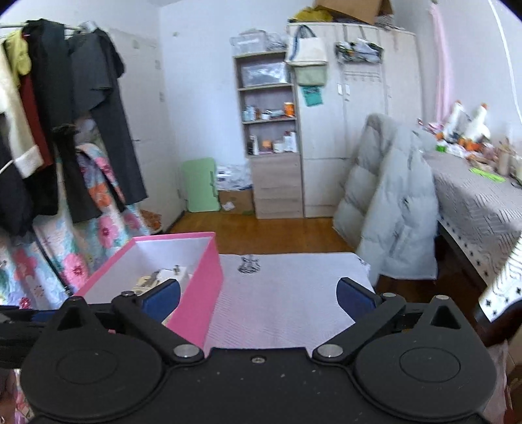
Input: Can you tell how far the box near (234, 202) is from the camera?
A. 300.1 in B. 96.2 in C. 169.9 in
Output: B
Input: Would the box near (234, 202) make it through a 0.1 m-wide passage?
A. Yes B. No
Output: B
